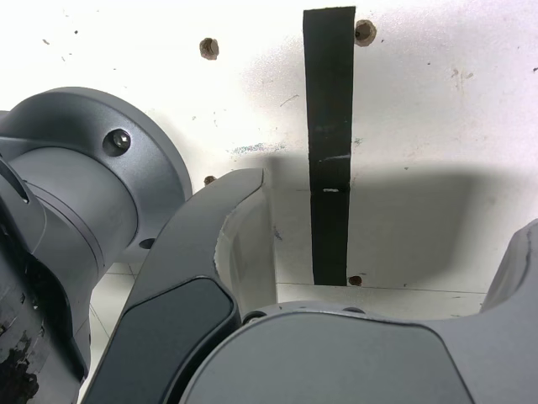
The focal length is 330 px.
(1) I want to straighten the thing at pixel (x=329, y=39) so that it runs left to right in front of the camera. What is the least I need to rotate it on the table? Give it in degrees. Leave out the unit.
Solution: 84
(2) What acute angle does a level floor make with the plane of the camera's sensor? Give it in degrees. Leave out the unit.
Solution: 34
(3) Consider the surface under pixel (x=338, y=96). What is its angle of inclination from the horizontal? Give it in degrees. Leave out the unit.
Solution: 1
